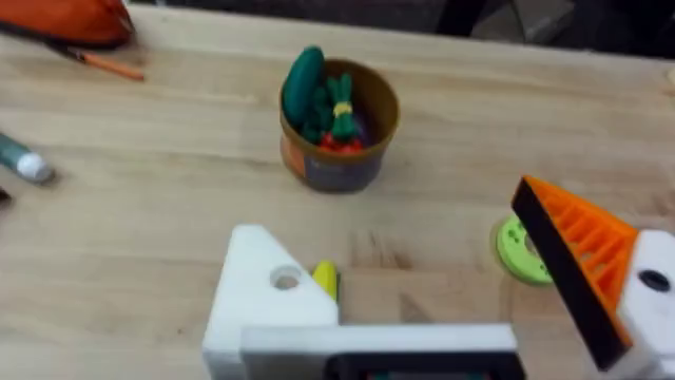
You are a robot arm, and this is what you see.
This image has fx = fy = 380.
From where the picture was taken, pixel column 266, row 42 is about seven hundred twenty millimetres away.
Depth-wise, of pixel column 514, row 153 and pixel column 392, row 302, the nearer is pixel column 392, row 302.
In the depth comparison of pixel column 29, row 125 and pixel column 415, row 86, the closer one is pixel column 29, row 125.
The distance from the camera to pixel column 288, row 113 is four hundred seventy-four millimetres.
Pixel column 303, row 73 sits four hundred seventy-five millimetres from the camera.
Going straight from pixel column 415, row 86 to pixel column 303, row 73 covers two hundred ninety-two millimetres.
